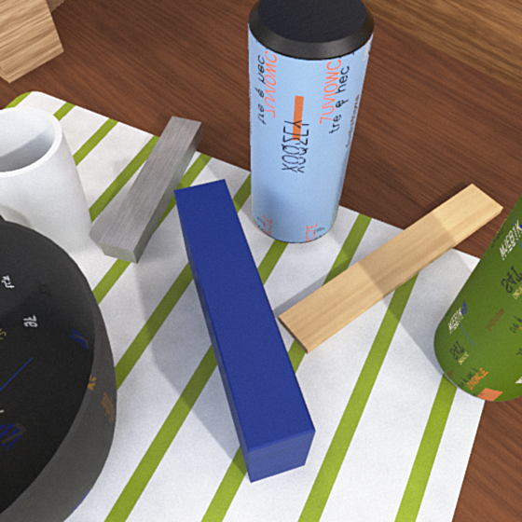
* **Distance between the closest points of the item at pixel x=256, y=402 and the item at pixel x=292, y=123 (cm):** 2.0
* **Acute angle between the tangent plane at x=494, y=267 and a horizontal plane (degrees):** 90
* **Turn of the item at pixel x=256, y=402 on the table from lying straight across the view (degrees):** 73
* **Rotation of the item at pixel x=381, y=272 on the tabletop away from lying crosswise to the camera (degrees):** 37
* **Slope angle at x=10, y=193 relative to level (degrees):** 89
